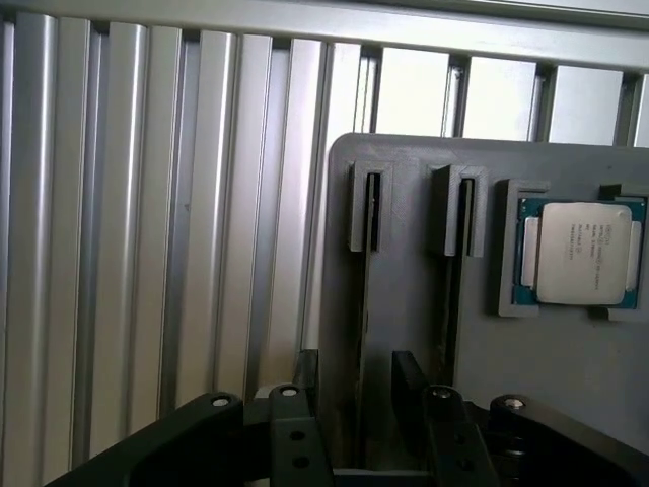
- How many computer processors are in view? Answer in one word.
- One
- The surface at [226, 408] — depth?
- 9.6 centimetres.
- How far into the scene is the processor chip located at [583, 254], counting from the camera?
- 16.2 centimetres.
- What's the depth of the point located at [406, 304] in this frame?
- 17.6 centimetres.
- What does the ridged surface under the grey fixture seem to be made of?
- It seems to be made of metal, possibly aluminium.
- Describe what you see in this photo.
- A grey fixture with slots sits on a ridged, silvery surface. A computer processor with a silver top and a blue-green edge rests in a holder on the right side of the fixture. Black gripper parts reach in from the bottom of the view.
